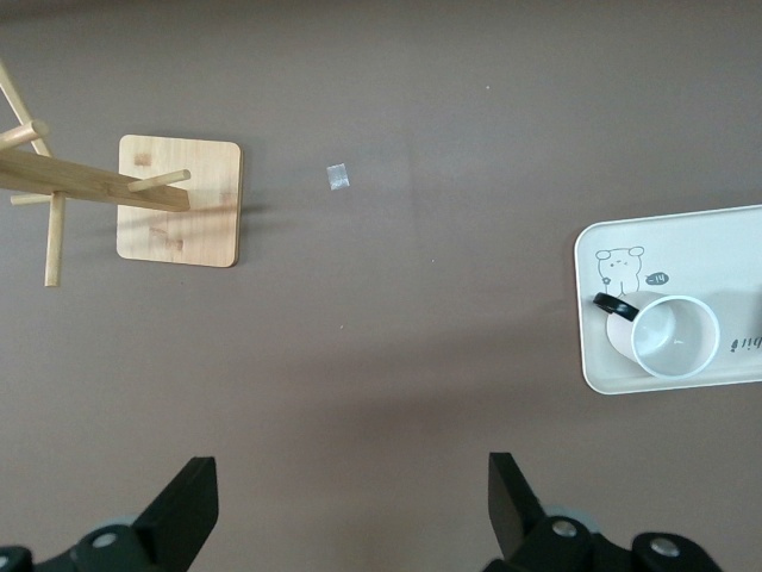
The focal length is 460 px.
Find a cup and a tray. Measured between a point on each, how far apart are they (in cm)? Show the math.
Cup: pixel (668, 334), depth ≈ 57.1 cm
Tray: pixel (703, 255), depth ≈ 56.8 cm
Gap across the image ≈ 10.6 cm
Depth gap = 57.1 - 56.8 = 0.3 cm
Straight-line distance = √(gap across the image² + depth gap²) = √(10.6² + 0.3²) = 10.6 cm
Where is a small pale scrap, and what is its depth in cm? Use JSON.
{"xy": [337, 173], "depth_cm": 58.8}
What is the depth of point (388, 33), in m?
0.568
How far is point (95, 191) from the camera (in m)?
0.418
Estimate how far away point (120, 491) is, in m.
0.648
